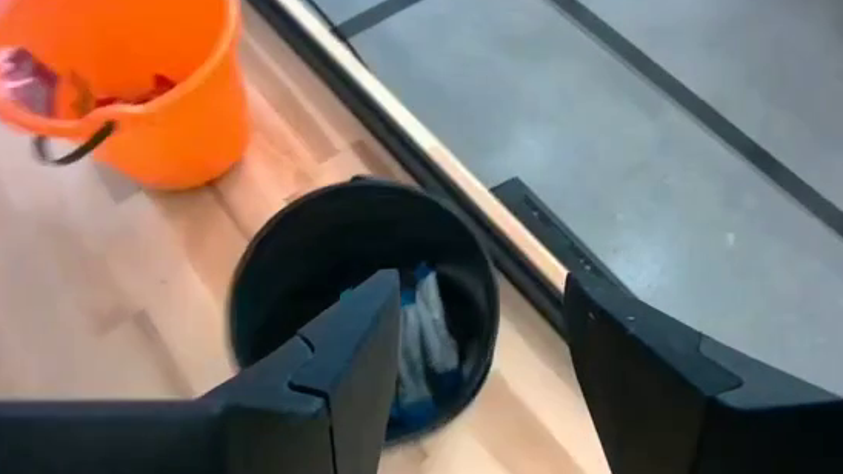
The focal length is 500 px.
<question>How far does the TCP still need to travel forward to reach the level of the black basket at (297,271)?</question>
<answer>7.7 inches.</answer>
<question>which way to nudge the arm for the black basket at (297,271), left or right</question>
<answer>Left.</answer>
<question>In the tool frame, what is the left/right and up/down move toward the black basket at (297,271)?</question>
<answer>Left by 4.3 inches and down by 3.7 inches.</answer>
